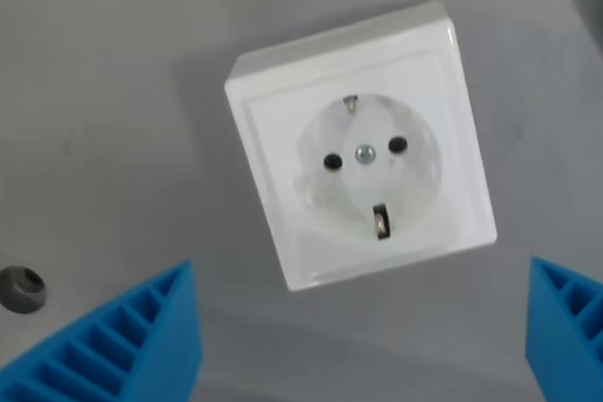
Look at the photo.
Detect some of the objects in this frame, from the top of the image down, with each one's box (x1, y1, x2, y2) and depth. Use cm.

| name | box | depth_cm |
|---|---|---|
| white power socket | [225, 3, 497, 290] | 23.6 |
| metal screw | [355, 144, 376, 164] | 23.7 |

